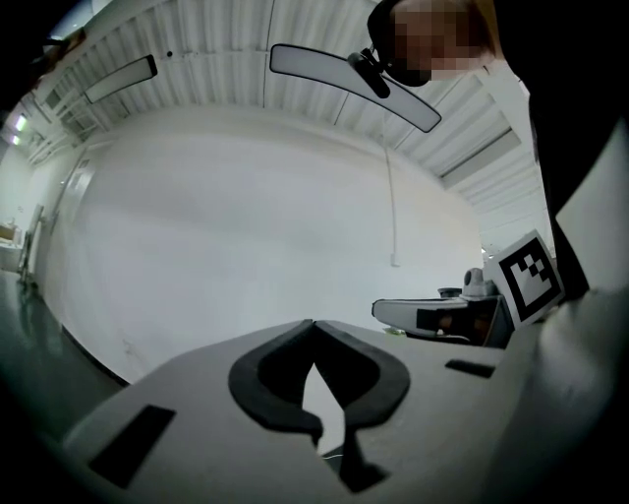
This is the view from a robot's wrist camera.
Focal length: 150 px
Prompt: What distance is there between the spot at x=433, y=285 and the spot at x=428, y=141? In millimeters, please. Roughly is fine. Don't use digits.
Response: one thousand five hundred fifty-six millimetres

Prompt: How far from the camera would you say the spot at x=428, y=141 is? In millimeters, please. Roughly is fine. Don't use digits.
Response: one thousand one hundred ninety-nine millimetres

Prompt: Could you estimate how far the spot at x=406, y=142 is from the camera? In millimeters, please. Roughly is fine. Don't use digits.
Response: one thousand three hundred fourteen millimetres

